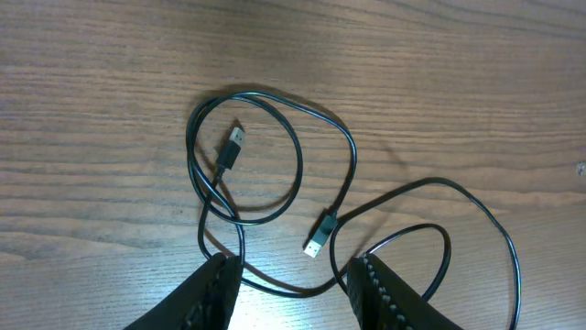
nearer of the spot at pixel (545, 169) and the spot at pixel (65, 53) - The spot at pixel (65, 53).
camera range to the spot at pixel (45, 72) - 21.5 cm.
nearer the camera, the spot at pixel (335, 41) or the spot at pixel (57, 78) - The spot at pixel (57, 78).
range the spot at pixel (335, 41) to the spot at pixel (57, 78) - 22.3 cm.
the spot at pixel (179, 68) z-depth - 23.7 cm.
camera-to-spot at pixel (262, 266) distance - 26.3 cm.
